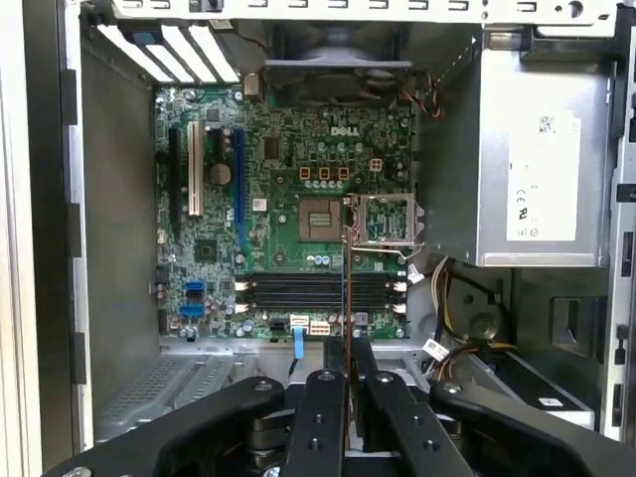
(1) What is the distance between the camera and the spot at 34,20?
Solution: 21.6 centimetres
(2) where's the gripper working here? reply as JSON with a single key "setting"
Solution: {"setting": "inside an open desktop computer case"}
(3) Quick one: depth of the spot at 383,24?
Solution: 22.2 centimetres
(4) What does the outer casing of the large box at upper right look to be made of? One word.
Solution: Metal
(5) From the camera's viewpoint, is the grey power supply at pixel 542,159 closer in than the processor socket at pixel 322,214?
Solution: Yes
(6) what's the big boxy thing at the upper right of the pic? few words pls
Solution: computer power supply
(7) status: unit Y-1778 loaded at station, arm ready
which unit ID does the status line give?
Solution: The status line gives unit Y-1778.
